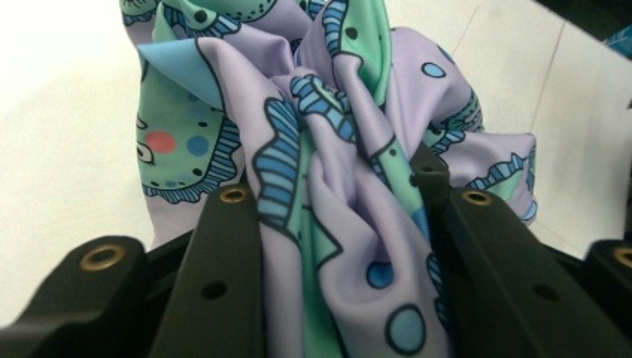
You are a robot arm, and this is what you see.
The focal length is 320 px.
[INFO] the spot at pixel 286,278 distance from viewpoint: 68 mm.
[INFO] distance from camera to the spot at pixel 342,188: 79 mm.
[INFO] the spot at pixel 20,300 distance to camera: 160 mm.
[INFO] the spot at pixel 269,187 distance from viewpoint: 76 mm.
